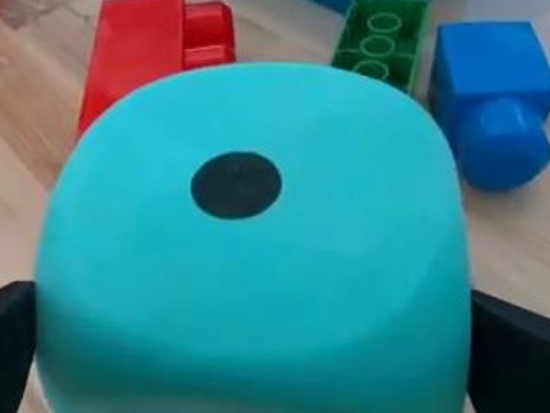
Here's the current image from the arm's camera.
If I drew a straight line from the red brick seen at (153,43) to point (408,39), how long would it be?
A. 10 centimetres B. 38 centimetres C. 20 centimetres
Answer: A.
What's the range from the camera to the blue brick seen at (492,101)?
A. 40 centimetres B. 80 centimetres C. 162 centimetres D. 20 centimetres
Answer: D.
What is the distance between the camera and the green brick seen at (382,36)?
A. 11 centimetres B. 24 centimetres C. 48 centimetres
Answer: B.
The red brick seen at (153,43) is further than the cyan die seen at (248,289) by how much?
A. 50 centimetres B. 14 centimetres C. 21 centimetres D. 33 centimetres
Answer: B.
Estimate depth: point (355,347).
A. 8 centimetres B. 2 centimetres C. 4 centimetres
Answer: A.
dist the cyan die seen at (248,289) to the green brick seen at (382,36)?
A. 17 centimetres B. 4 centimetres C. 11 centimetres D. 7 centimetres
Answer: A.
